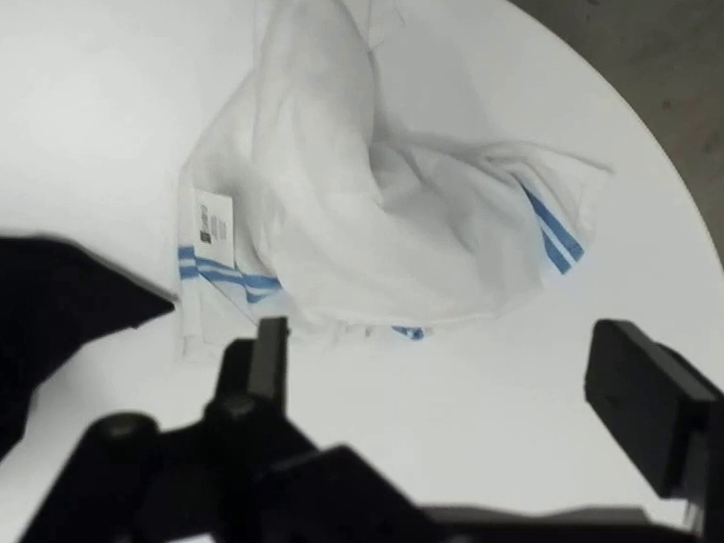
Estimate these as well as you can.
The Euclidean distance from the towel at x=346, y=216 to the surface at x=448, y=207 measures 74 mm.
The surface at x=708, y=281 appears at a camera distance of 569 mm.
The distance from the surface at x=372, y=438 to the surface at x=708, y=281 is 290 mm.
The surface at x=372, y=438 sits 560 mm from the camera.
The distance from the camera to the towel at x=346, y=216 is 508 mm.
From where the picture was taken, the surface at x=209, y=335 is about 519 mm away.
